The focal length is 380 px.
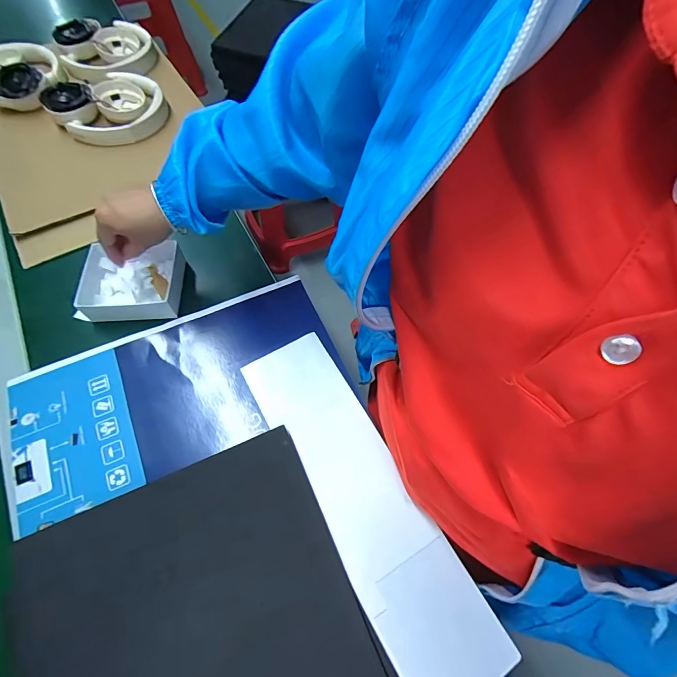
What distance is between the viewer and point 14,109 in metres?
0.591

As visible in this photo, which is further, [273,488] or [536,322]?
[273,488]

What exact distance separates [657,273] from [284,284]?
1.342ft

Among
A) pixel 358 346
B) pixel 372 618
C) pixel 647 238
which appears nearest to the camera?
pixel 647 238

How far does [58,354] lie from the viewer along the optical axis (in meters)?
0.430

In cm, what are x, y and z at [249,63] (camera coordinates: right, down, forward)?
(-20.2, -62.7, 86.2)

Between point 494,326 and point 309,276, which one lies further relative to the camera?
point 309,276

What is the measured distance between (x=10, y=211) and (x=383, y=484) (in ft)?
2.507

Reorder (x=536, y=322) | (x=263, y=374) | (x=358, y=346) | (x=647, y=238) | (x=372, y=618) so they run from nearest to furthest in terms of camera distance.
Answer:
1. (x=647, y=238)
2. (x=536, y=322)
3. (x=372, y=618)
4. (x=263, y=374)
5. (x=358, y=346)

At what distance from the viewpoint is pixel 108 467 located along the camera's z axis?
1.252 feet

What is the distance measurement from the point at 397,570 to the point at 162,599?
0.677 ft

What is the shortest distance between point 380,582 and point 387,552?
0.026 metres

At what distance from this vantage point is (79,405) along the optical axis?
0.409 m

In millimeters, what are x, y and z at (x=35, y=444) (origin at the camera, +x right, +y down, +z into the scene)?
(-310, 108, 387)

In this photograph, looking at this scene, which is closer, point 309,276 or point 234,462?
point 234,462

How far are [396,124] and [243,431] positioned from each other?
329 mm

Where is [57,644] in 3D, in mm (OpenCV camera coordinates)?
(-225, 245, 303)

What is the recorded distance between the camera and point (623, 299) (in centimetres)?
13.6

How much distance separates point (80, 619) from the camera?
310 mm

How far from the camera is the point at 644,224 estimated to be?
128 mm

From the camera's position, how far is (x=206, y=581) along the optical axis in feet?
1.074

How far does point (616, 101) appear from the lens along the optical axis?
12.2 centimetres

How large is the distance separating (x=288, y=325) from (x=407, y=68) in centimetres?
33.2
